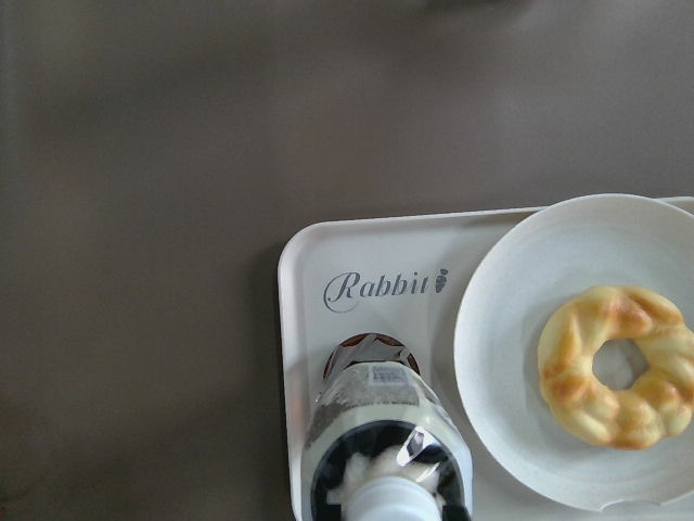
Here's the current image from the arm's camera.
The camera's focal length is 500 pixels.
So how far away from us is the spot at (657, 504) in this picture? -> 31.5 cm
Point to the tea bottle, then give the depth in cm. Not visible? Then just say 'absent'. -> (378, 428), 18.8 cm
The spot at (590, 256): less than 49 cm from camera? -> Yes
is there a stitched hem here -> No
